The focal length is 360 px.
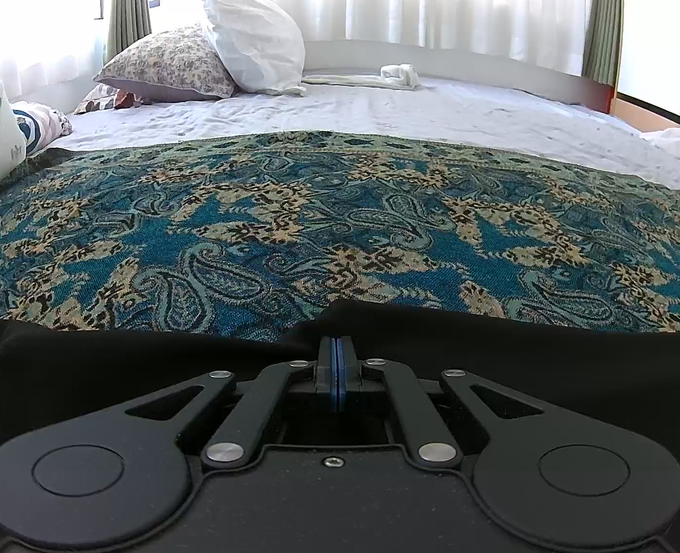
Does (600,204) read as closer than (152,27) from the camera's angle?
Yes

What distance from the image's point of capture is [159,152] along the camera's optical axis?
1.405 feet

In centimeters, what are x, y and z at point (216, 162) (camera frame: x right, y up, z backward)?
(-14.1, 12.9, -38.1)

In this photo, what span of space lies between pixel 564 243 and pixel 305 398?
26.4 centimetres

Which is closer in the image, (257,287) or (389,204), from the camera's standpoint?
(257,287)

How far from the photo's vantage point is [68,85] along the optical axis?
98.6cm

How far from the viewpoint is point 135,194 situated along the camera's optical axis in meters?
0.315

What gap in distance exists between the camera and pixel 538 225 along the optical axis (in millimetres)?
281

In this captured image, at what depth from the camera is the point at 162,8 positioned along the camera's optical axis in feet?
3.728

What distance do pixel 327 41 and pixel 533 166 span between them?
4.046ft

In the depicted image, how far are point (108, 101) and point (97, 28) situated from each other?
58.0cm

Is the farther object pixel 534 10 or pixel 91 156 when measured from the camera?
pixel 534 10

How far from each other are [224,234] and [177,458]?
214 mm

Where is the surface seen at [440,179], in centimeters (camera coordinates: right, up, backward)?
(10.3, 9.9, -35.3)

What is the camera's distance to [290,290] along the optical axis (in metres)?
0.204

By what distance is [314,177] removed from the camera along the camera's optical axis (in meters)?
0.340

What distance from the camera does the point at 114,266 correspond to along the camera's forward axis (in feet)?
0.711

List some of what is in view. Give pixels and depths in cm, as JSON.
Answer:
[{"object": "white pillow", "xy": [253, 42], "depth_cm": 76.0}, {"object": "flowered pillow", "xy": [166, 66], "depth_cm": 76.5}, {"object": "white cloth", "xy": [398, 76], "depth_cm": 101.1}]
